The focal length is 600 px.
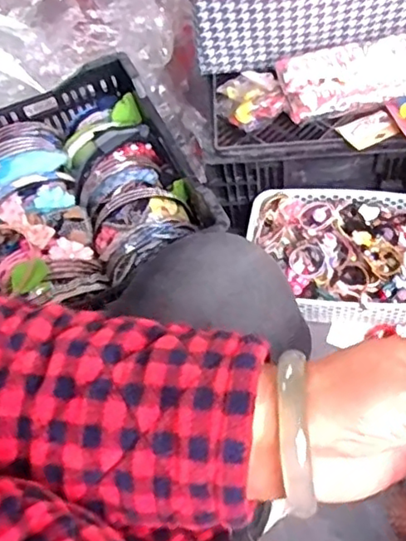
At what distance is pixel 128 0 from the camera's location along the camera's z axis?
128.6cm

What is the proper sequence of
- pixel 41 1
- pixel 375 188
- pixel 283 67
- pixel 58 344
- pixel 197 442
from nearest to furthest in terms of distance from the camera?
1. pixel 197 442
2. pixel 58 344
3. pixel 283 67
4. pixel 375 188
5. pixel 41 1

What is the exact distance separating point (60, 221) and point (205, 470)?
63.2 cm

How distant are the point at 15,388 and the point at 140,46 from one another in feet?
3.355

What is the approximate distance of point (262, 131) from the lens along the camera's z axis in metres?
0.886

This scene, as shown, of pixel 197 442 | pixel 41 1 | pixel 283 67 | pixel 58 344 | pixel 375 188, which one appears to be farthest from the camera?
pixel 41 1

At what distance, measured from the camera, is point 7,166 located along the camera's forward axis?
912 millimetres

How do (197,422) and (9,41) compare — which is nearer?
(197,422)

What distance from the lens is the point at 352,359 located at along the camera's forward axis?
290mm

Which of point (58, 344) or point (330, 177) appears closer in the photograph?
point (58, 344)

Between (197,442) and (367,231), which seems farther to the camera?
(367,231)

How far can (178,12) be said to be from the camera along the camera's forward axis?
125.9cm

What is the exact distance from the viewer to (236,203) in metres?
0.979

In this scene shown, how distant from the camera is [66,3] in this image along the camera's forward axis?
1276mm

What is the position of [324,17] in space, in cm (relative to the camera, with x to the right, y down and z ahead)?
(17.9, -37.6, 83.0)

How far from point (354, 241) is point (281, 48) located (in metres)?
0.322

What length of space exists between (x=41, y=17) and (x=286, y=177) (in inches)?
27.27

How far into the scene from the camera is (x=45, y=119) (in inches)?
39.76

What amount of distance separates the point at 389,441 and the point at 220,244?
23.3 cm

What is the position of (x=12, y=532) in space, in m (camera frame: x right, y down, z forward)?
(-0.068, 0.094, 0.243)

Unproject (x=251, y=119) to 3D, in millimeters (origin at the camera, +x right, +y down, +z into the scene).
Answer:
(73, -228, 873)

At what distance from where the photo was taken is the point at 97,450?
0.972ft

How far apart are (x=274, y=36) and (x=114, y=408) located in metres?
0.723
